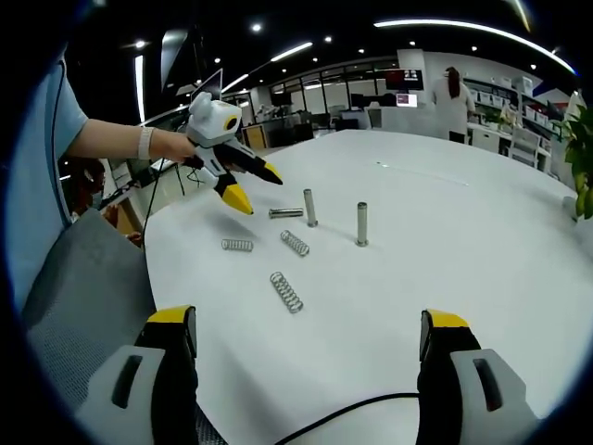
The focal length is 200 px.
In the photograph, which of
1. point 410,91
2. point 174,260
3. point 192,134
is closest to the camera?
point 192,134

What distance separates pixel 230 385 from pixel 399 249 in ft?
0.784

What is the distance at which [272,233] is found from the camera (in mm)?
304

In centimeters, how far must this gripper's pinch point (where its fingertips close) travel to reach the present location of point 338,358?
5.4

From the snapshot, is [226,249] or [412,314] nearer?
[412,314]

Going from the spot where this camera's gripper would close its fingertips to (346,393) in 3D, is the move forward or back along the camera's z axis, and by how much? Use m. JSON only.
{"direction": "back", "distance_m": 0.018}

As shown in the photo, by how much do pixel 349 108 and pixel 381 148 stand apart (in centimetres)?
506.6

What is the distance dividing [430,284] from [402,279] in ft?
0.109

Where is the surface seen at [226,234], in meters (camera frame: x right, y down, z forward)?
(-0.136, 0.013, 0.324)

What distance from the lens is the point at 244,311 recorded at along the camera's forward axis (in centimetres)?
19.0

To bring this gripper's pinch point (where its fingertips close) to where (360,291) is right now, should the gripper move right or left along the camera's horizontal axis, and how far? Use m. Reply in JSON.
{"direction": "right", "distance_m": 0.054}

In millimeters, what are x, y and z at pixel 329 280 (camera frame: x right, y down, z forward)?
(27, 59, 209)

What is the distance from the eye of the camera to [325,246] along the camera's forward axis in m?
0.258

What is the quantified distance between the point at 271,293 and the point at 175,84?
19.185 feet

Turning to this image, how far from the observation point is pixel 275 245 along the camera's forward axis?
27.7 cm

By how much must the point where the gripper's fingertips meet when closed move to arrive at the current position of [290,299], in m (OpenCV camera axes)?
(-0.018, 0.011, 0.060)

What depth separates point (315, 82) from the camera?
15.420ft

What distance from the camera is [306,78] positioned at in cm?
466.4

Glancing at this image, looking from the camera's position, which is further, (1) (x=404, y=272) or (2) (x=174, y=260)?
(2) (x=174, y=260)

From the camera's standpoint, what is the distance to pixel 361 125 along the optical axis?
4093mm

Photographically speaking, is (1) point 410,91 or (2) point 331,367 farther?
(1) point 410,91

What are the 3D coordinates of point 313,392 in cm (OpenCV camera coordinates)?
(0.7, 12.9, 11.3)

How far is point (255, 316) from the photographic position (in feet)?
0.601

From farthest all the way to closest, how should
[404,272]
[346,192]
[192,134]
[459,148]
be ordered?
[459,148], [346,192], [192,134], [404,272]

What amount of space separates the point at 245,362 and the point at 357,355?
0.099m

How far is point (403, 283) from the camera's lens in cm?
18.5

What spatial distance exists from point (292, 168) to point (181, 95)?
20.576 ft
